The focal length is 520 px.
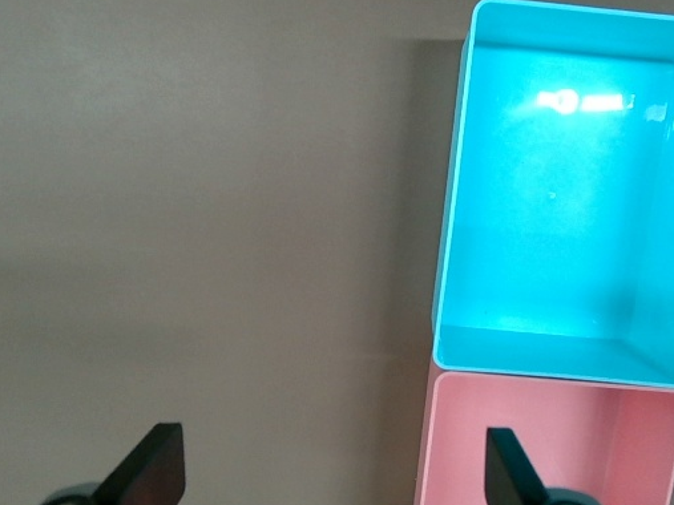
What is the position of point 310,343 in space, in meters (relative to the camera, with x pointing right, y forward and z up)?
(-0.029, 0.575, -0.101)

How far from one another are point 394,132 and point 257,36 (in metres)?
0.167

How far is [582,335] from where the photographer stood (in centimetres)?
55.2

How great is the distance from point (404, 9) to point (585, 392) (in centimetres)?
45.6

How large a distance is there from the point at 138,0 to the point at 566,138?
455mm

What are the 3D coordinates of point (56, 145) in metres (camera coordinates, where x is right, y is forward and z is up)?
(-0.291, 0.553, 0.112)

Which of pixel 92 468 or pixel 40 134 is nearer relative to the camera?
pixel 40 134

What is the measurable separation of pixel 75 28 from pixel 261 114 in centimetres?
20.3

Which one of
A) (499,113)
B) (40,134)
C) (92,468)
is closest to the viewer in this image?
(499,113)

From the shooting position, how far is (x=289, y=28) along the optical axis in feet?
1.690

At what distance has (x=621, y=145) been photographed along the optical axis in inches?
20.25

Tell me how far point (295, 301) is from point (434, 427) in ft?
0.698

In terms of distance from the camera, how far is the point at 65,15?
528mm

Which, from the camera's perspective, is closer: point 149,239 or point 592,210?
point 592,210

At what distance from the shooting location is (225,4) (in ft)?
1.690

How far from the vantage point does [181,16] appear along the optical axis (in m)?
0.520

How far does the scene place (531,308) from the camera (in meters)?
0.552

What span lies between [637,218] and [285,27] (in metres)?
0.417

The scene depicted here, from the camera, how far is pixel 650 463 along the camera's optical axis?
0.505m

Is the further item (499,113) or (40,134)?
(40,134)

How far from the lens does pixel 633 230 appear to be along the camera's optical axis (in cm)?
52.8

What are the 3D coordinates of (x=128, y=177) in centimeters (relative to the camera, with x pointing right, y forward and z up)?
(-21.8, 55.4, 7.9)

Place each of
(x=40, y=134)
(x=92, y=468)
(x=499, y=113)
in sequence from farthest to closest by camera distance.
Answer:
(x=92, y=468)
(x=40, y=134)
(x=499, y=113)
